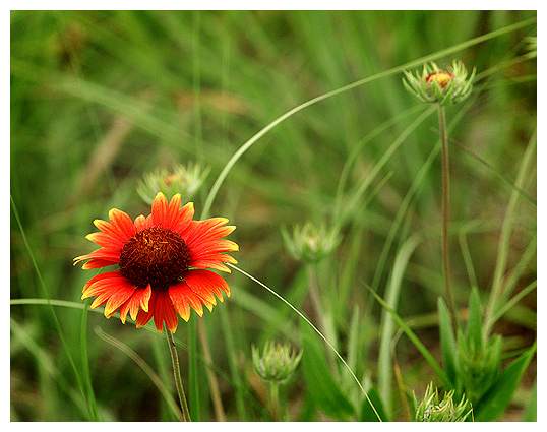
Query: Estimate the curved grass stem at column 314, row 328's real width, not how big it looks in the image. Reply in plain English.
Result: The span of the curved grass stem at column 314, row 328 from edge to edge is 0.001 m.
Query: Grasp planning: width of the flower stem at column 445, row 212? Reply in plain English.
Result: The flower stem at column 445, row 212 has a width of 0.003 m.
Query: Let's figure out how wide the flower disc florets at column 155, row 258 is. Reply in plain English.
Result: The width of the flower disc florets at column 155, row 258 is 0.025 m.
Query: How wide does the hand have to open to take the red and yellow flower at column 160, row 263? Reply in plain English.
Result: Edge to edge, the red and yellow flower at column 160, row 263 spans 0.056 m.
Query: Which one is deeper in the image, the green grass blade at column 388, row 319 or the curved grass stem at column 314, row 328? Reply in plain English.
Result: Comparing the curved grass stem at column 314, row 328 with the green grass blade at column 388, row 319, the object at greater depth is the green grass blade.
